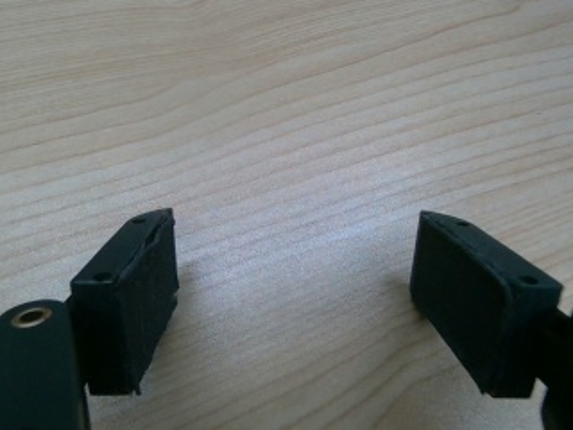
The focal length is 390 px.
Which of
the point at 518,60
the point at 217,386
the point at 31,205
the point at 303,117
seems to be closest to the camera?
the point at 217,386

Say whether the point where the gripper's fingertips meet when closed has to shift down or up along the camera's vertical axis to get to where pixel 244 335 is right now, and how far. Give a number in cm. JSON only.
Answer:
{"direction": "down", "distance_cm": 2.4}

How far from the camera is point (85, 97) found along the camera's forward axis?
0.451 ft

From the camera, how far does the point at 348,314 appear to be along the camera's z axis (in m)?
0.106

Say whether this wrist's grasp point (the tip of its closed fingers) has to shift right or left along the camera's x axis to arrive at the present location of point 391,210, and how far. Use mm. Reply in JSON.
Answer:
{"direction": "right", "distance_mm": 31}

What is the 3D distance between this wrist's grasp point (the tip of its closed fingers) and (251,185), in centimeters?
2.3

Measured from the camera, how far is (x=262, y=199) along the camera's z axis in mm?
121

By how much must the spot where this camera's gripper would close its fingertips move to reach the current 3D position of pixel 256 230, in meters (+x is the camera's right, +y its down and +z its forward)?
(-0.010, -0.003, 0.002)

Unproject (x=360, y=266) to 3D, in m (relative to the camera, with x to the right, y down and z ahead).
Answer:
(0.021, 0.015, 0.113)

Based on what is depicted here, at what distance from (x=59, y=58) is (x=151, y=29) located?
3.8cm

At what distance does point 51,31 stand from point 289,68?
0.102 m

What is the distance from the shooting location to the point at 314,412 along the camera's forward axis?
93 mm

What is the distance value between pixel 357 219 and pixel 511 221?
4.7 cm

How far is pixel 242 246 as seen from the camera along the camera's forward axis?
0.371ft

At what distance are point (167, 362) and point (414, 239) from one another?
7.8 cm

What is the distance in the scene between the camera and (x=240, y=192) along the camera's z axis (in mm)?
122

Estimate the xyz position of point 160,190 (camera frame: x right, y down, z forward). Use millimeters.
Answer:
(-40, -8, 120)

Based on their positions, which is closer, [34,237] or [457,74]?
[34,237]

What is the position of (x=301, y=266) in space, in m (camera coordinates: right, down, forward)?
(0.004, 0.015, 0.112)

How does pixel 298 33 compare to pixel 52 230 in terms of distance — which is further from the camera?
pixel 298 33

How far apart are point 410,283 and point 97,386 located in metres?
0.081

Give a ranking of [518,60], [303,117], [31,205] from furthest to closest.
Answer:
[518,60]
[303,117]
[31,205]

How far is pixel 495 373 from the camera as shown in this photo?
6.6 cm

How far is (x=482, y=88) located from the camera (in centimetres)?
15.2

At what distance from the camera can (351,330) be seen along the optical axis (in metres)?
0.104

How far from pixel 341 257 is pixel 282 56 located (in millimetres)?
88

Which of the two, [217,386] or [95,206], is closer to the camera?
[217,386]
